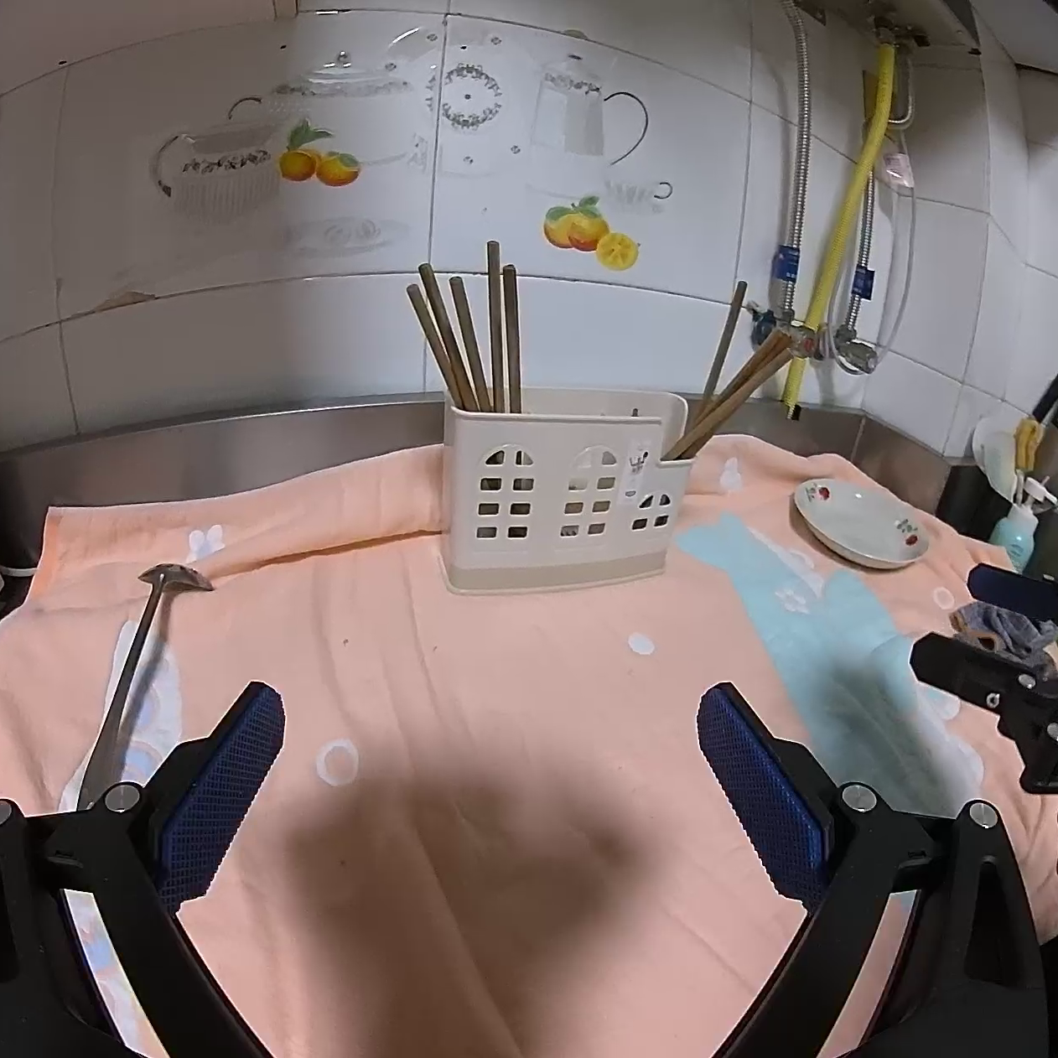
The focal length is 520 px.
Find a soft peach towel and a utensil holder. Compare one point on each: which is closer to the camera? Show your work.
Soft peach towel: pixel (492, 868), depth ≈ 20.9 cm
Utensil holder: pixel (557, 494), depth ≈ 35.6 cm
Depths: 20.9 < 35.6
Closer: soft peach towel
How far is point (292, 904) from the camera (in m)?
0.179
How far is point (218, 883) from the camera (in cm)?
17.8
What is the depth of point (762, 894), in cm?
18.9
